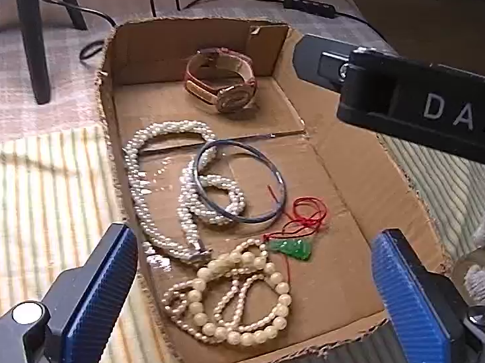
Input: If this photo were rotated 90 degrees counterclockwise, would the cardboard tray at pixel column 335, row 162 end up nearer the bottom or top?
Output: Top.
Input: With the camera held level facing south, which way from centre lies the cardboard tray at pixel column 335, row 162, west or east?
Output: West.
